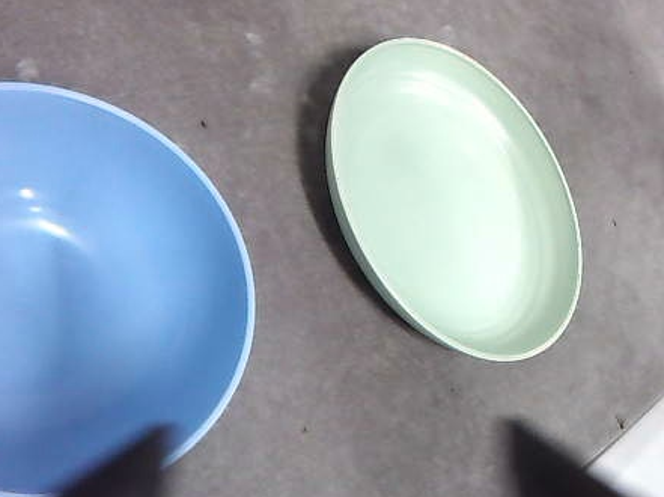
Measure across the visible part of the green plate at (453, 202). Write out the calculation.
Actual span ~ 19.3 cm
Edge pixels: (375, 47), (529, 356)
Span in the image = sqrt((529 - 375)**2 + (356 - 47)**2) = 345 px
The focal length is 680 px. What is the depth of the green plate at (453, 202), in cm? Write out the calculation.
Depth = focal length * actual span / span in the image = 680 * 19.3 / 345 = 38.0 cm
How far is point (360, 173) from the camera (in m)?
0.372
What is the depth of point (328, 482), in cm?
31.0
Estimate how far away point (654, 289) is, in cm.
53.4
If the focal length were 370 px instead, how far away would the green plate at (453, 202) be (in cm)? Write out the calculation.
Depth = focal length * actual span / span in the image = 370 * 19.3 / 345 = 20.7 cm
